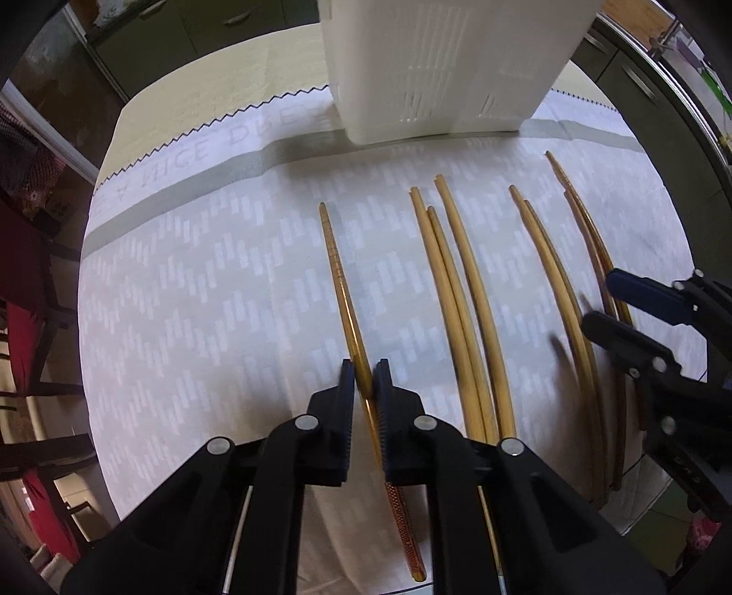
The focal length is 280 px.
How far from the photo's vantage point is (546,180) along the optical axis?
0.500 feet

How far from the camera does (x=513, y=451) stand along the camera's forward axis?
63 mm

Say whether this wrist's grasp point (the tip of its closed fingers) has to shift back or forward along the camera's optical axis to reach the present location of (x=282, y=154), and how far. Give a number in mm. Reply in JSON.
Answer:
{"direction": "forward", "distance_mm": 22}

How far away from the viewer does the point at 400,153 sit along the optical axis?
0.501 feet

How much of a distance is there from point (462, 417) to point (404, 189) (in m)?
0.125

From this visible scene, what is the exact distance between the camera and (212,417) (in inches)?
4.90

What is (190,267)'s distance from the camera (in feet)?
0.457

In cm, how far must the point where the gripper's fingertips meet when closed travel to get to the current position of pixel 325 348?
2.2

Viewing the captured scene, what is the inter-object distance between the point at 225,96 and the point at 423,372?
0.253m

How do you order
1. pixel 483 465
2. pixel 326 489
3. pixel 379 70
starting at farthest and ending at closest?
1. pixel 326 489
2. pixel 379 70
3. pixel 483 465

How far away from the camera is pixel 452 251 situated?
0.141 m

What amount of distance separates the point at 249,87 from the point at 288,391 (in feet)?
0.758

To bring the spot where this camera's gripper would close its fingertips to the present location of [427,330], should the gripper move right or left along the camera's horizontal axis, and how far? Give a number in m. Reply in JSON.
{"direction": "right", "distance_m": 0.031}

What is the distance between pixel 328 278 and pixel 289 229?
35 millimetres

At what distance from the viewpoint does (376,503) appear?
11.7 centimetres

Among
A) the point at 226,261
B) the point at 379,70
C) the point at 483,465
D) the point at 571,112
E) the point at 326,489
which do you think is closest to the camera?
the point at 483,465

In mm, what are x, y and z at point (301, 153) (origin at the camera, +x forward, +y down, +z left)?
(153, -90, 38)

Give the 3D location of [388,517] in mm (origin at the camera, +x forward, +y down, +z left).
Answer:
(115, 114, -13)

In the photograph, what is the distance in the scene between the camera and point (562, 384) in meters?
0.128

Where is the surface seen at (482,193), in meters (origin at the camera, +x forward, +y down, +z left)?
(0.148, -0.064, -0.070)

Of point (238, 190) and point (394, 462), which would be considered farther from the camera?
point (238, 190)

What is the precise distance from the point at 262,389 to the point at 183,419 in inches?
2.18

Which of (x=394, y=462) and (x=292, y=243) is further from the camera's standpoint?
(x=292, y=243)

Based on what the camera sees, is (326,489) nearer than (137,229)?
Yes

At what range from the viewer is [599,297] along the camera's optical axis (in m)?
0.138

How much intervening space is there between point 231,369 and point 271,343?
26 mm

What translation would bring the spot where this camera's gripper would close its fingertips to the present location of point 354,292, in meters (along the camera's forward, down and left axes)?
(0.006, -0.039, 0.004)
